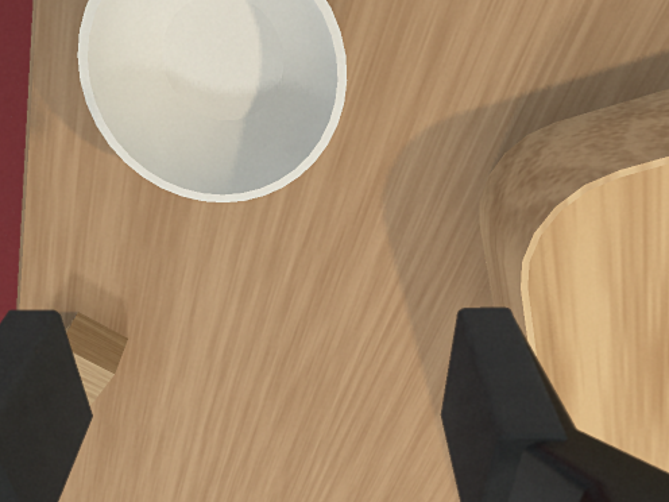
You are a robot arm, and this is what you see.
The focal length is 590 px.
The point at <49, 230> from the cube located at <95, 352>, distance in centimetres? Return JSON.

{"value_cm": 5.7}

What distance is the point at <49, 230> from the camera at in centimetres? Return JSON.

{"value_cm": 25.0}

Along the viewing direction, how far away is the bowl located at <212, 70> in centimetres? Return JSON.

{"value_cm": 22.1}

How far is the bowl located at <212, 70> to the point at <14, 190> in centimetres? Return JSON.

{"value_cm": 91.6}

